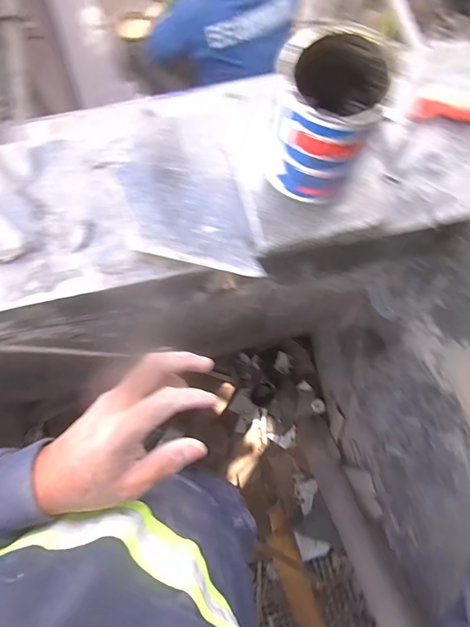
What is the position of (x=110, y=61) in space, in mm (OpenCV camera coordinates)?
(-616, -1243, 1784)

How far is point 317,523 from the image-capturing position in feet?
4.24

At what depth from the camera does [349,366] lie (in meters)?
1.07

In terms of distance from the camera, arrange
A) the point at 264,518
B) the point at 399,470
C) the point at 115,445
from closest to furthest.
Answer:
the point at 115,445 → the point at 399,470 → the point at 264,518

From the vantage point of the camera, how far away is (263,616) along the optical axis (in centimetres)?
126.1

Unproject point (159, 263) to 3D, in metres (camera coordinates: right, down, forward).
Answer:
(-0.084, -0.055, 0.400)

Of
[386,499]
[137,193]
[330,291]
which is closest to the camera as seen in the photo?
[137,193]

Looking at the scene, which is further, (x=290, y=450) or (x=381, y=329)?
(x=290, y=450)

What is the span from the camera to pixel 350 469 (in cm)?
124.8

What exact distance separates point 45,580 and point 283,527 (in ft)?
4.13

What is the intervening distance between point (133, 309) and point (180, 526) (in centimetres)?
27.6

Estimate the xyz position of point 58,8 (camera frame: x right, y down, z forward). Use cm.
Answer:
(-93.3, -161.3, 191.1)

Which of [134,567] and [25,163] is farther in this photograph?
[25,163]

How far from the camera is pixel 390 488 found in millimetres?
972

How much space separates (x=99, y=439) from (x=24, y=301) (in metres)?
0.21

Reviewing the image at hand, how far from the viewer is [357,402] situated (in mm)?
1099

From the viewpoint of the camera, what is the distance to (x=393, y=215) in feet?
1.32

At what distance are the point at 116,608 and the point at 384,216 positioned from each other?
1.351 ft

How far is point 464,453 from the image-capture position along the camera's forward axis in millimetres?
640

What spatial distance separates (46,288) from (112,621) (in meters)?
0.31

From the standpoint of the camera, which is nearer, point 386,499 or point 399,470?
point 399,470

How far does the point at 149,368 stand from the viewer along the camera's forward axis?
0.922 ft

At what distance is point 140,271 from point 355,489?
1.16 m
